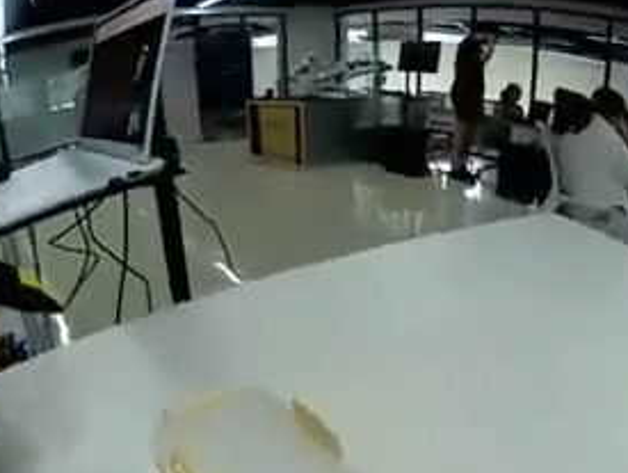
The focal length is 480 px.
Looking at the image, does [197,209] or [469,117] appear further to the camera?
[469,117]

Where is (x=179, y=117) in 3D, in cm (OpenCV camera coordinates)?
(-169.8, -164.0, 604.7)

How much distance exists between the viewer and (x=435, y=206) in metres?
3.684

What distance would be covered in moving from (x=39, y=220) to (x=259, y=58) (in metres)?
6.139

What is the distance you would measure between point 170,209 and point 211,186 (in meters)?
3.648

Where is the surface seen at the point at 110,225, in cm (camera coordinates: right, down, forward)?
(-142.9, -14.8, 324.4)

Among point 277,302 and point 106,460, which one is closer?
point 106,460

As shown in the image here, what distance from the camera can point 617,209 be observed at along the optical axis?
1931 millimetres

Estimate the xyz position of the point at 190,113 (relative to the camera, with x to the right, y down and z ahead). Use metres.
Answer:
(-1.559, -1.701, 6.095)

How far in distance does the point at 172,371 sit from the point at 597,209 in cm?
211.5

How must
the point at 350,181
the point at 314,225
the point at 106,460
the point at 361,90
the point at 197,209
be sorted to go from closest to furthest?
the point at 106,460
the point at 314,225
the point at 197,209
the point at 350,181
the point at 361,90

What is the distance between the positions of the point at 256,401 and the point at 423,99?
5071mm

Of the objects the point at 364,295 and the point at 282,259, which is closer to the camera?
the point at 364,295

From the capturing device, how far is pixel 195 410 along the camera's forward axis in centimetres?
35.8

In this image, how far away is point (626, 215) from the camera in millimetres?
1915

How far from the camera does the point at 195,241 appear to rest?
9.766 feet

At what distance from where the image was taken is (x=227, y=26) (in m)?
5.926

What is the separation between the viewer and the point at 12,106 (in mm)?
4818

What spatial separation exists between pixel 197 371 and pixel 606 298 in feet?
1.786

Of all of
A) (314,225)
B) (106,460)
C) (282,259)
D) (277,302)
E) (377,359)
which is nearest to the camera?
(106,460)

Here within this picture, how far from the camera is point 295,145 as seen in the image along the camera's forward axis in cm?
483.3

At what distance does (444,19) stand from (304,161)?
8.588 feet

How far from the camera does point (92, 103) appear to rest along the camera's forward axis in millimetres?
729
